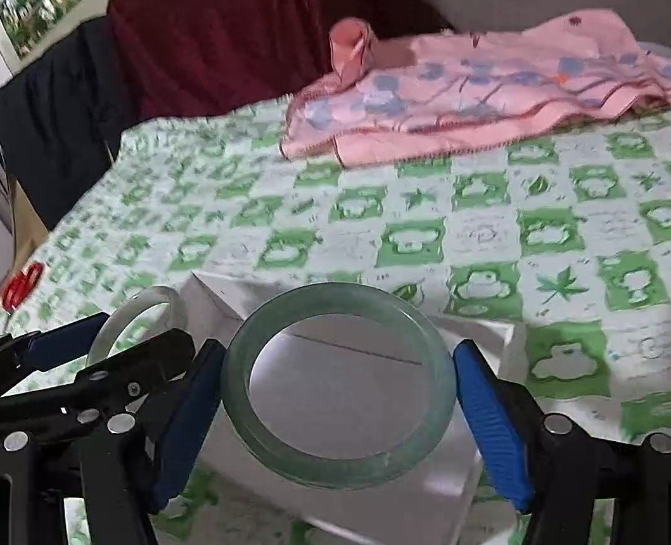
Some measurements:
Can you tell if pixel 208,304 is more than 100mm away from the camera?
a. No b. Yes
b. Yes
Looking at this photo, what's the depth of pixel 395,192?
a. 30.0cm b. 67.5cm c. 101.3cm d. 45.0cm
a. 30.0cm
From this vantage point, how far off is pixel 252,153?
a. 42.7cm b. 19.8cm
a. 42.7cm
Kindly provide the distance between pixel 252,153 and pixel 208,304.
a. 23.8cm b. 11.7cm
a. 23.8cm
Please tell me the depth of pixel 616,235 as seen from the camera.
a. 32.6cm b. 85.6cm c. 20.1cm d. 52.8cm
c. 20.1cm
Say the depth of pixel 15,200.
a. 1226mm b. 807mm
b. 807mm
